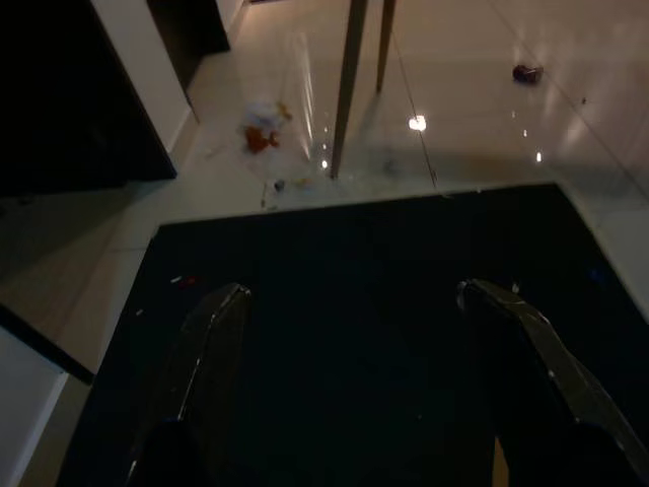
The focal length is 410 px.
How much greater is the camera distance to the point at (343, 307) than to the point at (388, 413)? Answer in m. ~0.152 metres
Which of the two, the point at (628, 271) or the point at (259, 174), is further from the camera? the point at (259, 174)
Find the depth of the point at (63, 397). Answer in m. ~0.874 metres
Compared to the point at (101, 396), how much farther from the lens is the point at (119, 61)? Answer in m. ~0.212 metres
Length of the straight line joining the point at (101, 396) and the point at (343, 307)? Answer in m. ~0.567 metres
